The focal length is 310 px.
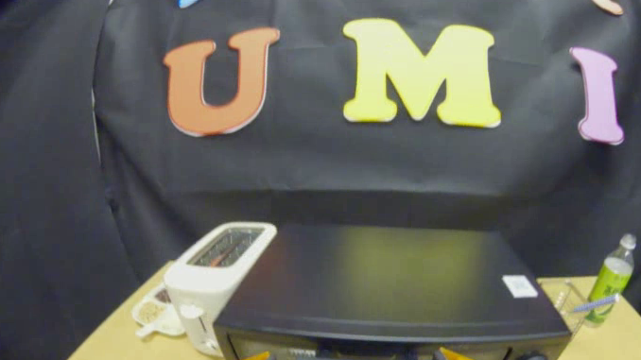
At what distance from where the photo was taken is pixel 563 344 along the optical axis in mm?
161

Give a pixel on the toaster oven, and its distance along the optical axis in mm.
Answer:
[394, 312], 228 mm

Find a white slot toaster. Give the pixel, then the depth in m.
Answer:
(215, 279), 0.341 m

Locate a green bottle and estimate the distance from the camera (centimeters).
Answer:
(612, 274), 30.6 centimeters

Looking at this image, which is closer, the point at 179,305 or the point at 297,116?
the point at 179,305

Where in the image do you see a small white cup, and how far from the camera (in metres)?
[155, 312], 0.451 metres

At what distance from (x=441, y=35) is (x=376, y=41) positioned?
15.4 cm

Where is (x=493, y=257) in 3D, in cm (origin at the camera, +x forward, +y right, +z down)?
(30.9, 20.6, 9.8)

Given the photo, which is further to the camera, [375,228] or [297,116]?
[297,116]

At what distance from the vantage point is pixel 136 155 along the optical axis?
70.2cm

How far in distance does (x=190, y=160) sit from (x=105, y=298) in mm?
552

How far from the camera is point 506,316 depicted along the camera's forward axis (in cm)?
20.0

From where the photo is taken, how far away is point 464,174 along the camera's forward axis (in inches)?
24.17

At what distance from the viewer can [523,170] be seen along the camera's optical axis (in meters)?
0.59

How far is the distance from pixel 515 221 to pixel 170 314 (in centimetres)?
77.1

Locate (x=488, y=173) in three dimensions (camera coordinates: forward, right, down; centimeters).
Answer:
(60.5, 36.7, -3.3)

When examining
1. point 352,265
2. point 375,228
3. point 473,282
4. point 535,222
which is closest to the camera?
point 473,282

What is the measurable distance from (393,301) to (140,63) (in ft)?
2.92

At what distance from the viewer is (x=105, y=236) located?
2.347 ft

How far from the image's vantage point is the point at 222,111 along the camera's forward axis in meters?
0.67

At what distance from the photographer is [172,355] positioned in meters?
0.36
